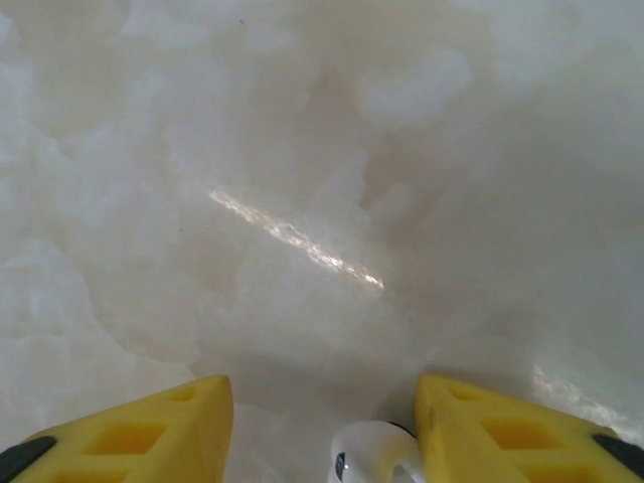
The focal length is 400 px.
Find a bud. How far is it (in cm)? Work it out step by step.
Pixel: (370, 455)
Opposite edges: (331, 451), (419, 451)
Span in the image = 419 - 331 = 88 px
Physical span ~ 2.1 cm
Distance = focal length * physical span / span in the image = 400 * 2.1 / 88 = 9.5 cm
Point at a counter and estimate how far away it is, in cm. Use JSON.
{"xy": [302, 151], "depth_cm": 10.0}
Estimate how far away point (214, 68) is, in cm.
10.5
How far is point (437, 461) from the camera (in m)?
0.079
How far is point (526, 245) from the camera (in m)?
0.088
